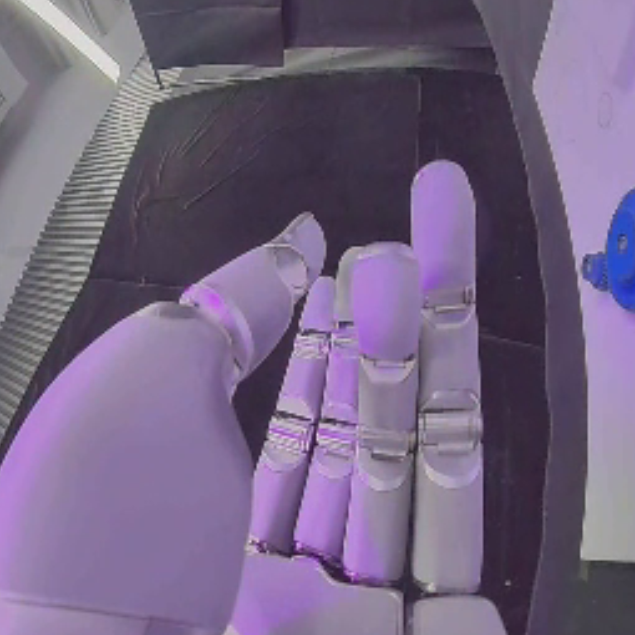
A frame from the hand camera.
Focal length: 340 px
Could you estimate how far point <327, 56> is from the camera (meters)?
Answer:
1.19 m.
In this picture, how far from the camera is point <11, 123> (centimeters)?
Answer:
125 cm.
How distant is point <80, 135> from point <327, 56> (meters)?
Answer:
1.25 m.
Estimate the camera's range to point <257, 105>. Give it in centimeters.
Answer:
112 cm.
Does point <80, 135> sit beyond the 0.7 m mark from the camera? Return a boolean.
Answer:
True
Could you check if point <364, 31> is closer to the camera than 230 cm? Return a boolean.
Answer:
True
